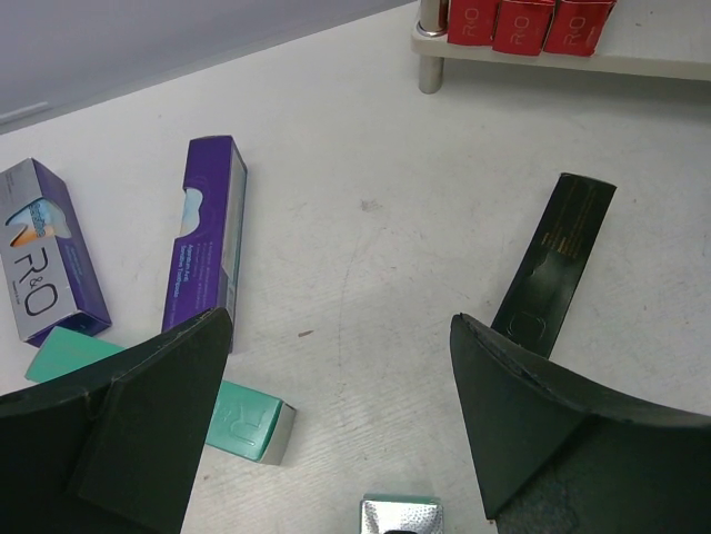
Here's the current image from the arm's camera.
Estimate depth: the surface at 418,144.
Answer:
42 cm
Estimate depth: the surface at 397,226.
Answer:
38 cm
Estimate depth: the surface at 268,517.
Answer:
29 cm
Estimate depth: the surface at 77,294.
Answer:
34 cm
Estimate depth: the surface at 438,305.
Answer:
35 cm
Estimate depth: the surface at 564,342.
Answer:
32 cm
